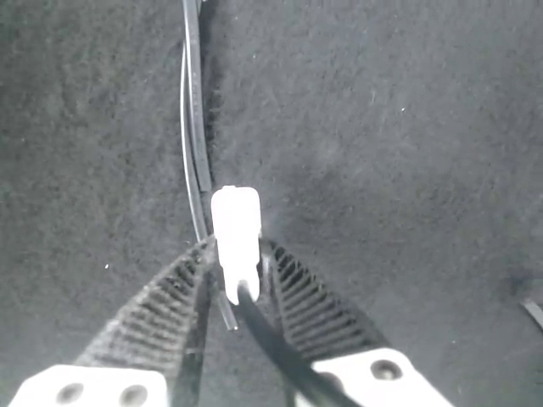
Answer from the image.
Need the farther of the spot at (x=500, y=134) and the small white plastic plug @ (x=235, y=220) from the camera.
the spot at (x=500, y=134)

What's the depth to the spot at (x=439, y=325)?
approximately 16.8 cm

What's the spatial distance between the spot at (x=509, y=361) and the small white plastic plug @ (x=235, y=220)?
approximately 14.7 cm

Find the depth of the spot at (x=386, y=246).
approximately 16.0 cm

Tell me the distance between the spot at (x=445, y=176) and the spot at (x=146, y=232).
approximately 12.2 cm

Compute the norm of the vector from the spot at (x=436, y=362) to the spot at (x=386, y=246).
approximately 6.0 cm

